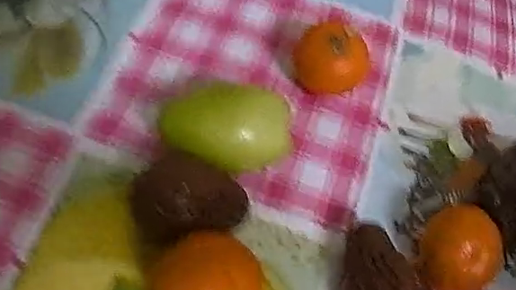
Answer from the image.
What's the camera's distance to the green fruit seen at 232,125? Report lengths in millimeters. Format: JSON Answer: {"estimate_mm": 207}
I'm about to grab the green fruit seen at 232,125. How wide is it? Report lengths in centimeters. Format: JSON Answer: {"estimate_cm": 3.3}
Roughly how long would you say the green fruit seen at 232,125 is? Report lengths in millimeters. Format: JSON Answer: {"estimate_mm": 51}
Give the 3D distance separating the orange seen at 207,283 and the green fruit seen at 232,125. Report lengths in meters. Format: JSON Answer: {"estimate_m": 0.062}
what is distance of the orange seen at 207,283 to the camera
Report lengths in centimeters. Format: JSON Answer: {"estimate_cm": 17.9}
